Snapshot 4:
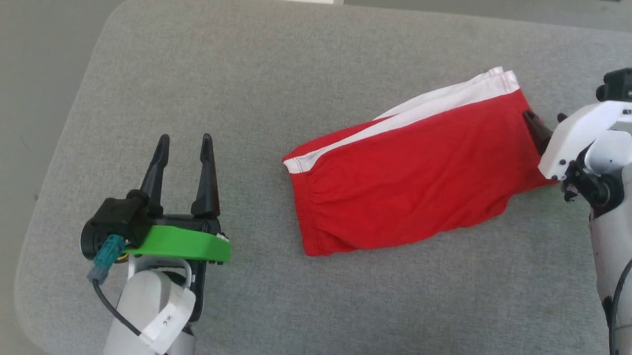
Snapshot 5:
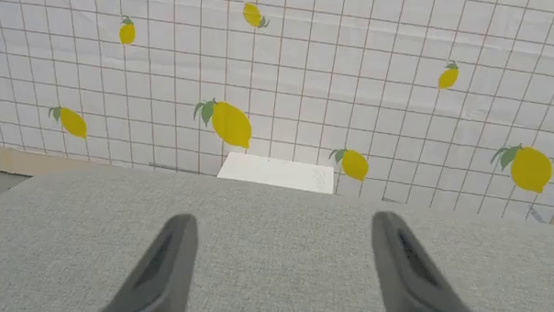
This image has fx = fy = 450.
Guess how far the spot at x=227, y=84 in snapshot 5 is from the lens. 87.0 cm.
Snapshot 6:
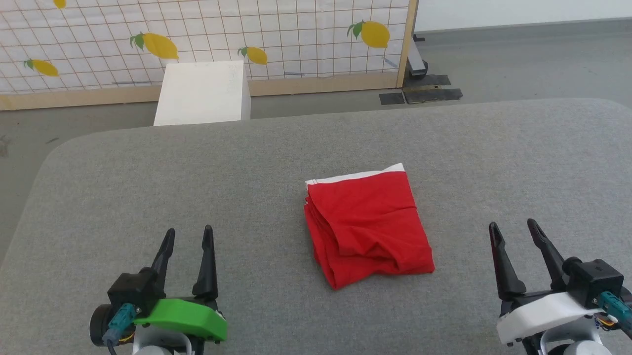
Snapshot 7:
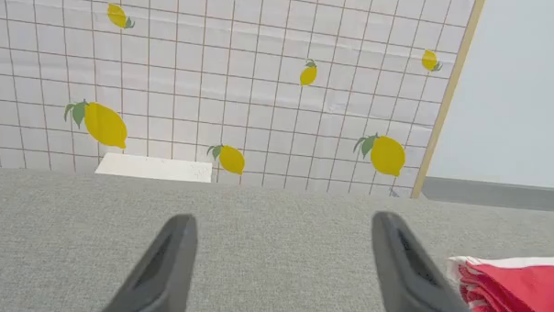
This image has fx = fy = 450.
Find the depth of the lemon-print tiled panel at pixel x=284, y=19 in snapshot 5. 80.5 cm.
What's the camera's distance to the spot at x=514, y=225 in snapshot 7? 43.8 cm.
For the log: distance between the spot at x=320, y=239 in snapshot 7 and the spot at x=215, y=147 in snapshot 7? 60.3 cm.
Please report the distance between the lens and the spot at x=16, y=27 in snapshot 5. 86.1 cm.
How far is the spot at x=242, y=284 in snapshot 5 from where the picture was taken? 27.5 cm.
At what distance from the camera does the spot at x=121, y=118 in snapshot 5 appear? 93.0 cm.
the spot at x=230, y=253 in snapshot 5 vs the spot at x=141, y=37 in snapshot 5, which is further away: The spot at x=141, y=37 in snapshot 5.
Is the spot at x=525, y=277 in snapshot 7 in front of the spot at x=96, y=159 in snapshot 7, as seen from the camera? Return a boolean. True
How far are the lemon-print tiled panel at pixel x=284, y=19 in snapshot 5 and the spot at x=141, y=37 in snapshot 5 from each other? 26.9 cm.
